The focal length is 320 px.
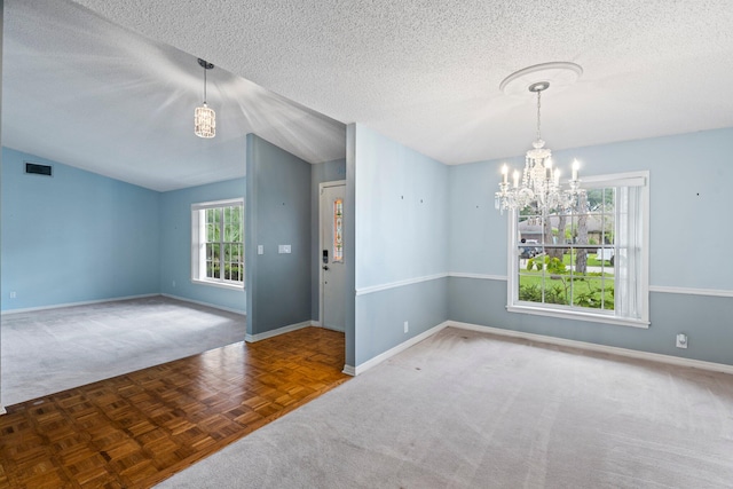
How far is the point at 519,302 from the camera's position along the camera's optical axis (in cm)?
436

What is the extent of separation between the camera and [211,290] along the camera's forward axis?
6.46m

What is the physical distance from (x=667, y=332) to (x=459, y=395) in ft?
8.37

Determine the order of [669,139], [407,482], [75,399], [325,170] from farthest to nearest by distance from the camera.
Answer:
[325,170] → [669,139] → [75,399] → [407,482]

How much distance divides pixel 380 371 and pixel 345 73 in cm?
266

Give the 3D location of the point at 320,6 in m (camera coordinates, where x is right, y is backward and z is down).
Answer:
(-0.23, -1.60, -1.18)

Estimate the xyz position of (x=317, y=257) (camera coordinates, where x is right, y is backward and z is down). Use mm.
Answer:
(-761, -5043, 197)

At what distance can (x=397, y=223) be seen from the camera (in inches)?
149

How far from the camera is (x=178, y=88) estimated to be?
339 cm

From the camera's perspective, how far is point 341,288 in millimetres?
4734

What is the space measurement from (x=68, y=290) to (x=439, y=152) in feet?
24.9

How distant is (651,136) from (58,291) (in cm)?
982

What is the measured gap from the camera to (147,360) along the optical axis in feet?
11.9

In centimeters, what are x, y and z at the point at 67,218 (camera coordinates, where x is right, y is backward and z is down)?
(-598, -645, -53)

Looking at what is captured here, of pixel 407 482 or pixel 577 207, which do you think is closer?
pixel 407 482

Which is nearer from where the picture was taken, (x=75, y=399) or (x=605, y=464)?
(x=605, y=464)

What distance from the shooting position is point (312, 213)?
511cm

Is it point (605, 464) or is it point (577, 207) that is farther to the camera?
point (577, 207)

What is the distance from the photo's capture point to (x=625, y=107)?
9.16 ft

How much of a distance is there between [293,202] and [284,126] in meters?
1.20

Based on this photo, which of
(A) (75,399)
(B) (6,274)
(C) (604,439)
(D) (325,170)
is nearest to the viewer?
(C) (604,439)

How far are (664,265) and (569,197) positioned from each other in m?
1.83

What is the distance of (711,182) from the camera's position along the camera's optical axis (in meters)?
3.26
